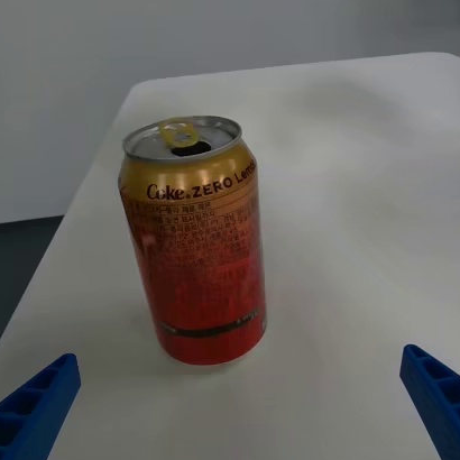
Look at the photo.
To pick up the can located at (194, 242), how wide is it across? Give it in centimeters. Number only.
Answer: 6
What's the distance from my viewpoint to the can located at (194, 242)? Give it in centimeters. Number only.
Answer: 20
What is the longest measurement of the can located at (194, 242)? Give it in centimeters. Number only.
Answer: 13
